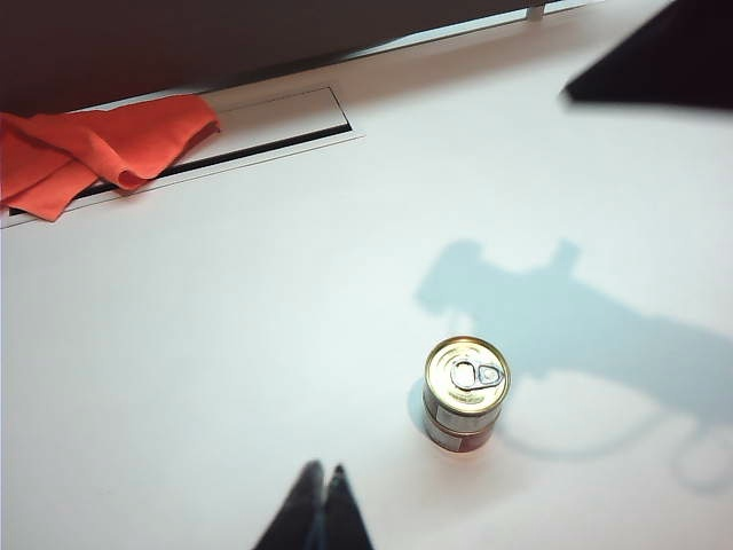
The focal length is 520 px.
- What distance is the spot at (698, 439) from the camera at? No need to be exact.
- That's 15 in.
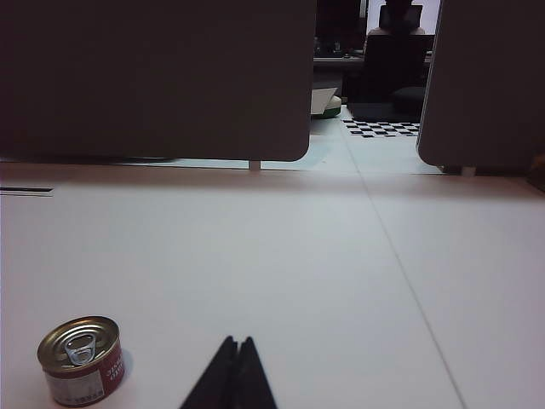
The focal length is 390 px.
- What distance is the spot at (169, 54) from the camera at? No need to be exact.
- That's 25 in.
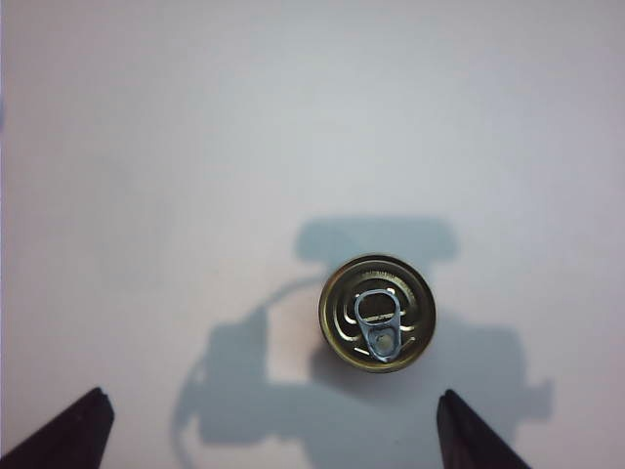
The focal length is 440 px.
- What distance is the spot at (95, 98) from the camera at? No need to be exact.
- That's 11 in.
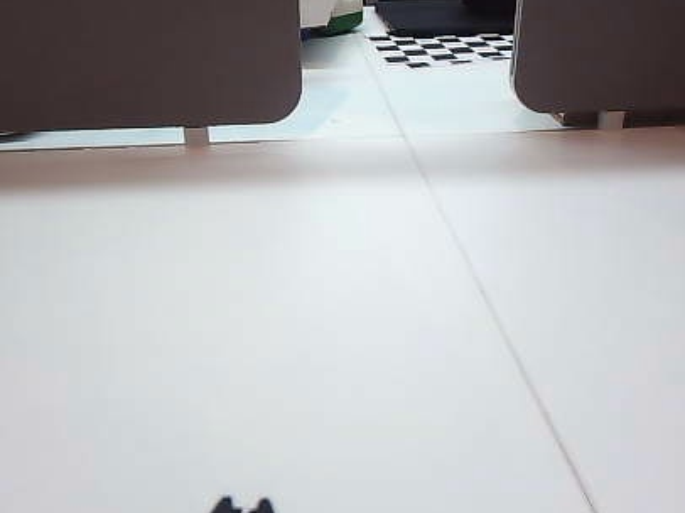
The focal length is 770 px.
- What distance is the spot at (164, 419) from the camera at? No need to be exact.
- That's 15 in.
